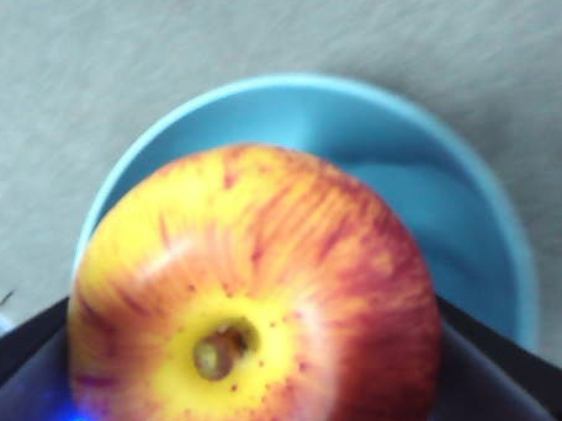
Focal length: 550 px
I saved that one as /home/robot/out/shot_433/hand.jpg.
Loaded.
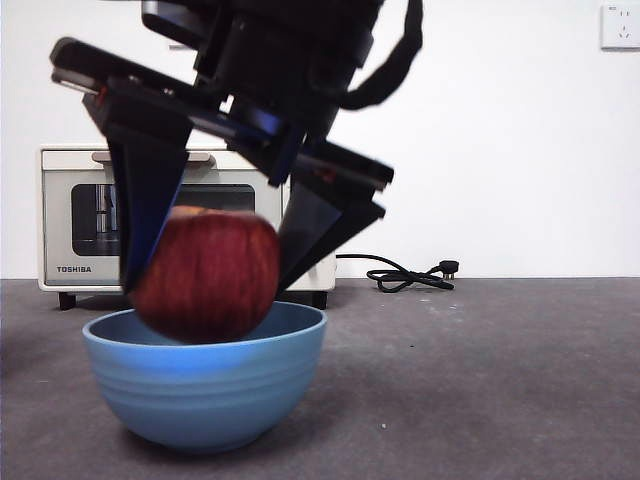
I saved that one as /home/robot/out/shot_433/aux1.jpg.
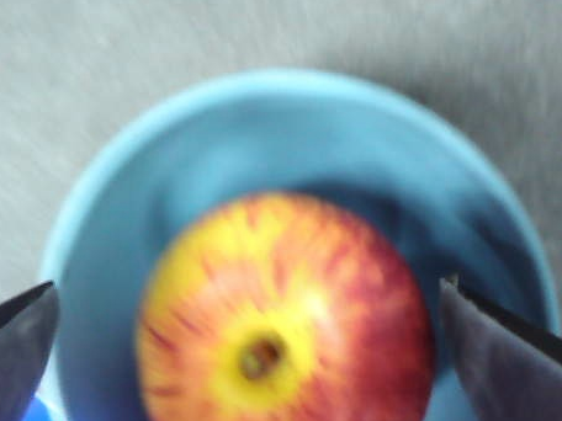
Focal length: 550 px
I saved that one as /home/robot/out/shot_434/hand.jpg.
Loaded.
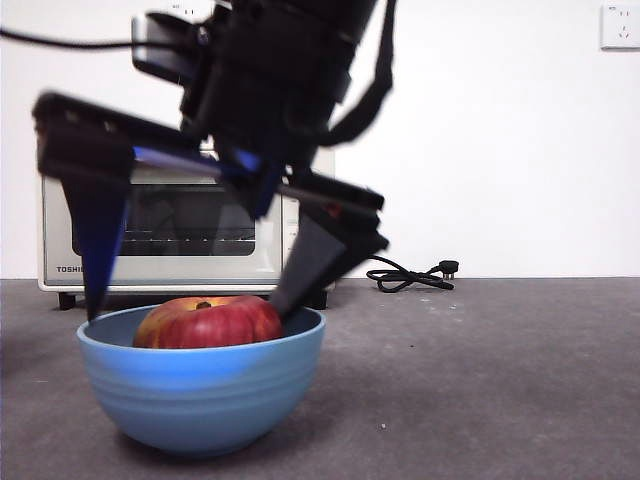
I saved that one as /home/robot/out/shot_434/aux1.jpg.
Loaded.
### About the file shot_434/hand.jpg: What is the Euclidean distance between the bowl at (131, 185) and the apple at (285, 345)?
~5.9 cm.

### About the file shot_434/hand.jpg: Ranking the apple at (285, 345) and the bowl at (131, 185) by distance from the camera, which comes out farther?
The bowl.

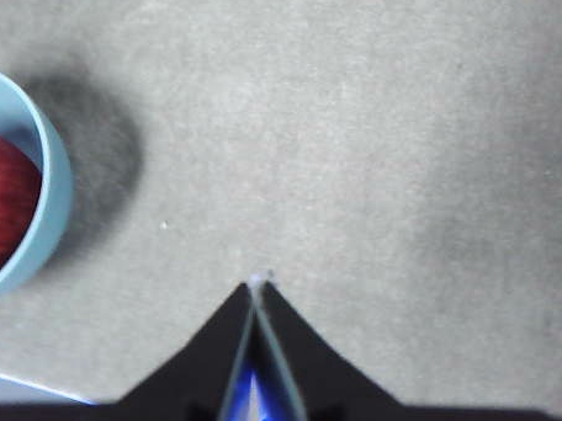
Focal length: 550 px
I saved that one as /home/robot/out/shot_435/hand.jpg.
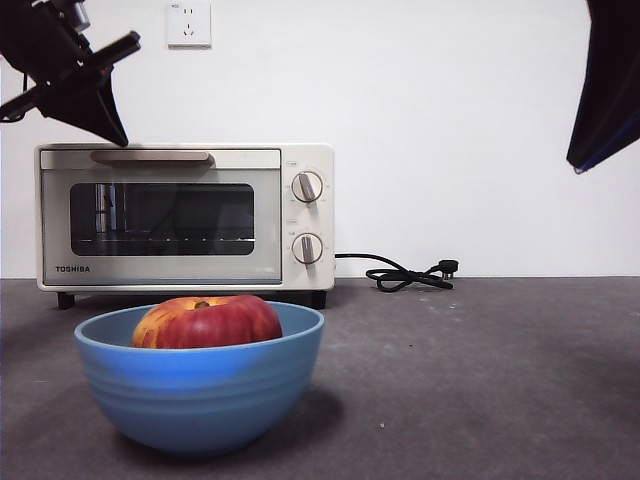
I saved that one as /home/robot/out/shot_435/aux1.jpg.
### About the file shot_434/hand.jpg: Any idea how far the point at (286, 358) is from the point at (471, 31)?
~11.9 cm.

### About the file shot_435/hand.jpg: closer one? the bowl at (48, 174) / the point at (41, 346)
The bowl at (48, 174).

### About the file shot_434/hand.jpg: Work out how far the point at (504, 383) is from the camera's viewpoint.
~11.1 cm.

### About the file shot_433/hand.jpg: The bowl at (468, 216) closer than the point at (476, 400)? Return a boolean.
False

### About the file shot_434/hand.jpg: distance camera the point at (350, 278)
~11.8 cm.

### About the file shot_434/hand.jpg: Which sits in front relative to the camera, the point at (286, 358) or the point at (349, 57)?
The point at (286, 358).

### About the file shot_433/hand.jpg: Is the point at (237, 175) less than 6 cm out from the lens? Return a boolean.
False

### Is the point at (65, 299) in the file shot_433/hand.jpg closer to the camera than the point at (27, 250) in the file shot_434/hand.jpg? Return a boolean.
True

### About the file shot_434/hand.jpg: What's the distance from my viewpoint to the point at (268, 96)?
~13.6 cm.

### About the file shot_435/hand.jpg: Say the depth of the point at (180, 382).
~8.5 cm.

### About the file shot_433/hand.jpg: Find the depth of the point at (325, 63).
~20.3 cm.

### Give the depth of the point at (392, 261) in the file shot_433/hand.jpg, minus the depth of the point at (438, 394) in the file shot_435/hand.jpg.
-15.5 cm.

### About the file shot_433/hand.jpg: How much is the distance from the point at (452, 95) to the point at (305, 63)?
~5.4 cm.

